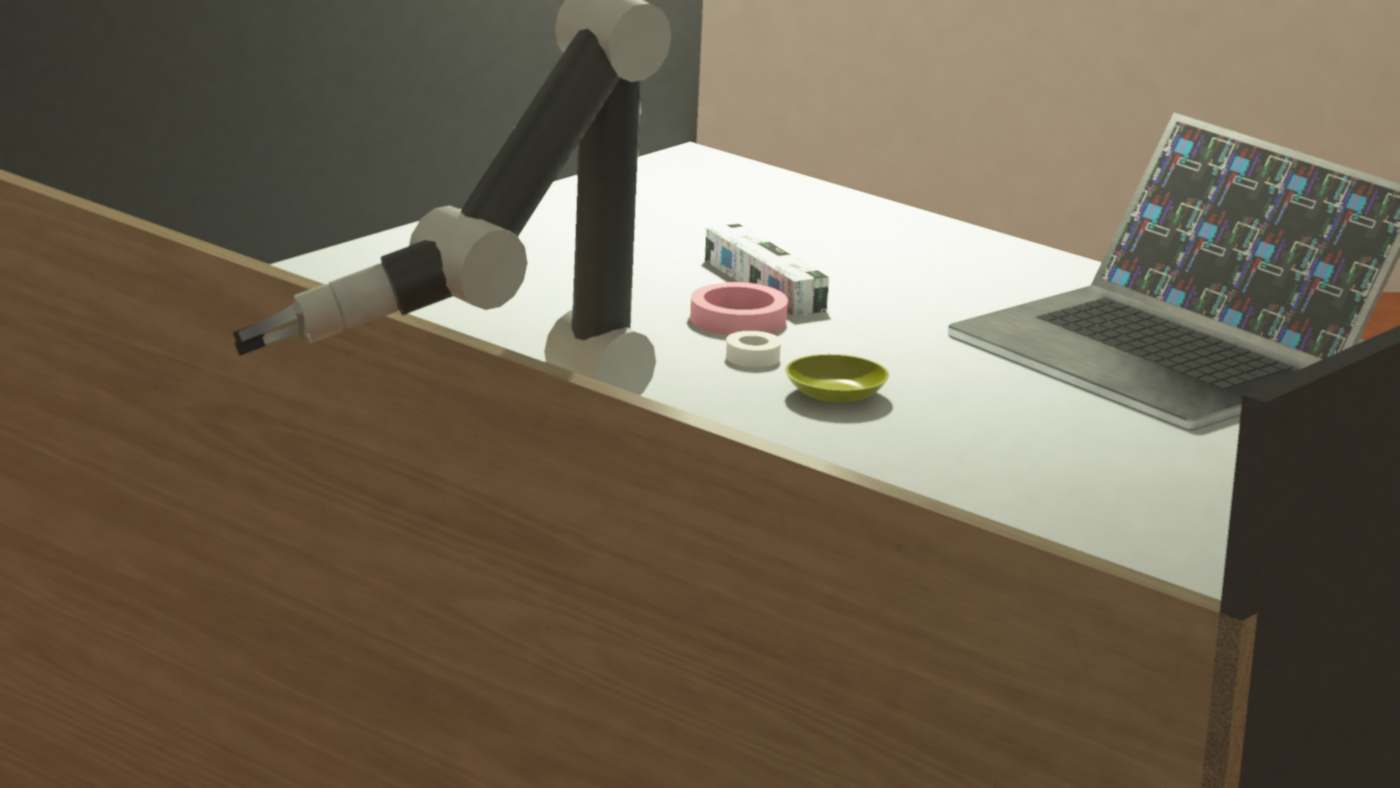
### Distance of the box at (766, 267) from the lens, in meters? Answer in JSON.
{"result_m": 3.86}

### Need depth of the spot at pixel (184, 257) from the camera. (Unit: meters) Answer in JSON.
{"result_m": 3.31}

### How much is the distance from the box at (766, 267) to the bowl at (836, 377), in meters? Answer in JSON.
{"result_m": 0.26}

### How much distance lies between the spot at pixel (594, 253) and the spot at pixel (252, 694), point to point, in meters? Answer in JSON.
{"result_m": 0.55}

